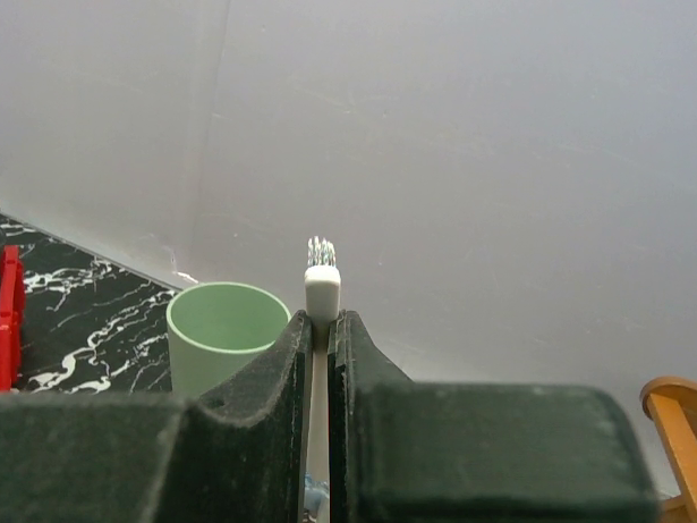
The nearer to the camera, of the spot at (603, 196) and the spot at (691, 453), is the spot at (691, 453).
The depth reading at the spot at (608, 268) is 451mm.
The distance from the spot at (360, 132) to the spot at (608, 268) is 294mm.
